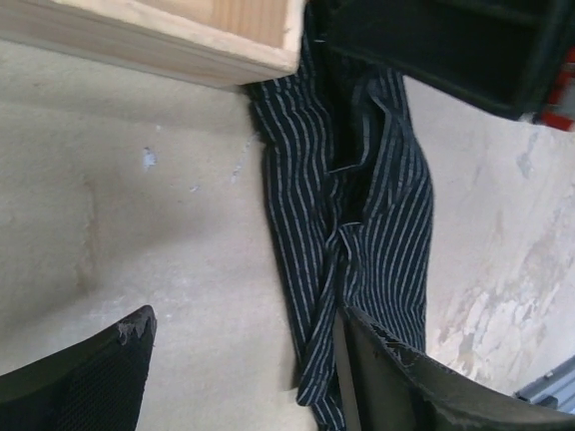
> how far forward must the claw go to be level with the striped cloth near x=347, y=182
Answer in a sentence.
Counting only the direction the gripper points, the striped cloth near x=347, y=182 is ahead of the jaw tips by 9.5 cm.
> Should you shift left or right to be lined up with the striped cloth near x=347, y=182? Answer in a sentence.
Horizontally, the striped cloth near x=347, y=182 is offset from the gripper to the right.
